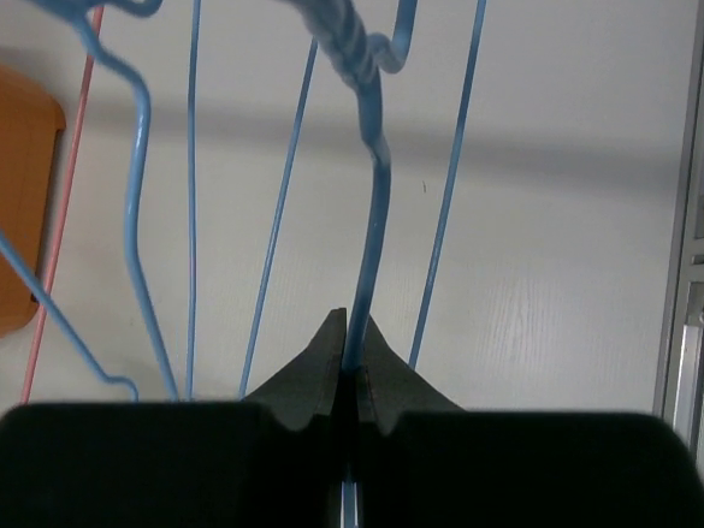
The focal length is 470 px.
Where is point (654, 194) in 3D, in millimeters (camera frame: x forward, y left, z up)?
(467, -304, 70)

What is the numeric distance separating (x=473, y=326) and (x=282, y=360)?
0.727 ft

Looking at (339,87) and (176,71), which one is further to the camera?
(176,71)

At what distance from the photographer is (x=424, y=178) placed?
1.704 ft

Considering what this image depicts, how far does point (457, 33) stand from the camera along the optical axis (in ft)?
1.693

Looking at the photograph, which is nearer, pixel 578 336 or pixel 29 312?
pixel 578 336

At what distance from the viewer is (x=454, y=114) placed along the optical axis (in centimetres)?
51.4

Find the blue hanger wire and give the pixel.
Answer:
[378,211]

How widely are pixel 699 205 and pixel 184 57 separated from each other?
23.37 inches

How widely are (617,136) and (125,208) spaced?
0.579m

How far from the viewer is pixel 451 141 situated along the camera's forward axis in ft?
1.687

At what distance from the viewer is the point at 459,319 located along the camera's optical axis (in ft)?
1.661

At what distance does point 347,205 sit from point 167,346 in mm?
285

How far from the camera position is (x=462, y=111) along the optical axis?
512 millimetres

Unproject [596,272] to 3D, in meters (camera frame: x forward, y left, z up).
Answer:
(0.477, -0.250, -0.009)

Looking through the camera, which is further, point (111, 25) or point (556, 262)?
point (111, 25)

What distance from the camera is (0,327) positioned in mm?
579

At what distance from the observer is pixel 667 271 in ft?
1.516
